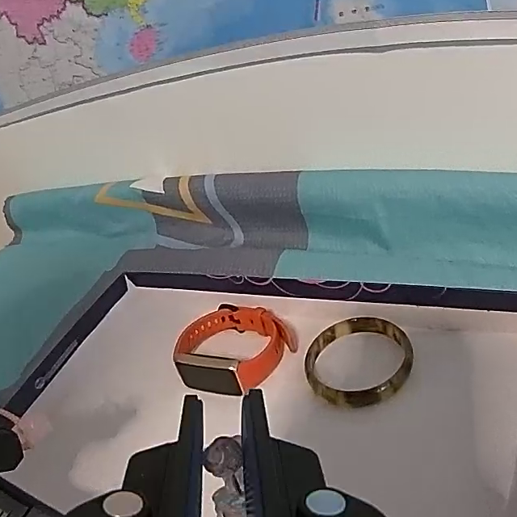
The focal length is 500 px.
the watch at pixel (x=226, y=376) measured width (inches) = 2.7
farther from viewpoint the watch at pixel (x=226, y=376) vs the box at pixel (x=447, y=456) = watch
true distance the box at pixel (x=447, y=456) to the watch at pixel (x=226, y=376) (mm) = 127
